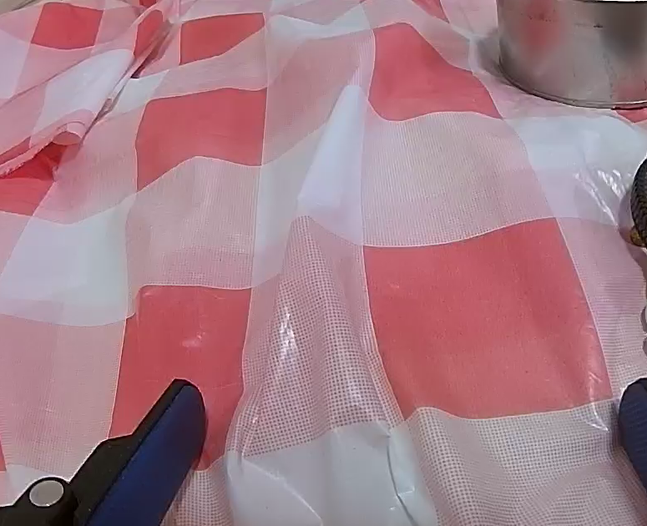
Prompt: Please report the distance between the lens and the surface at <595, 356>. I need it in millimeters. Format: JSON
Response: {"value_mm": 111}

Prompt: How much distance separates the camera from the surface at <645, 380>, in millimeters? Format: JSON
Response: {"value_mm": 93}

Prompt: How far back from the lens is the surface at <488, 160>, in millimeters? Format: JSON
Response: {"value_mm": 157}

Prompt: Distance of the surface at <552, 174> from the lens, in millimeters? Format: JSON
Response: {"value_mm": 149}

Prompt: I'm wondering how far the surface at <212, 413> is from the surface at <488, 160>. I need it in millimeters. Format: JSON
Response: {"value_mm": 112}

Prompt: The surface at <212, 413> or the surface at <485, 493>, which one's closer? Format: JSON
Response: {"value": "surface at <485, 493>"}

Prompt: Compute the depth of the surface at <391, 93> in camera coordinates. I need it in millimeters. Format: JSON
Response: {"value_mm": 181}

